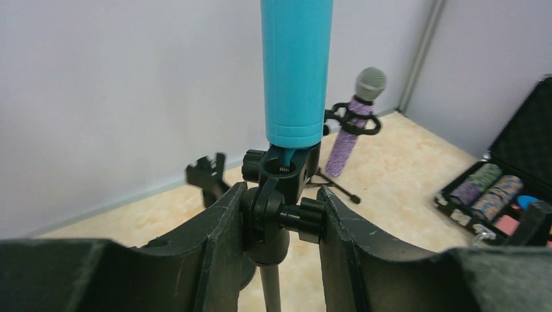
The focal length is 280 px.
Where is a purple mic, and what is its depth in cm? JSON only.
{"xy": [370, 79], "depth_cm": 47.0}
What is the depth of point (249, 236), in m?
0.12
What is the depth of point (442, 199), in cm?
56.1
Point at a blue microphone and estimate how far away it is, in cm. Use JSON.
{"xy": [295, 19], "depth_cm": 10.7}
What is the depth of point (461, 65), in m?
0.75
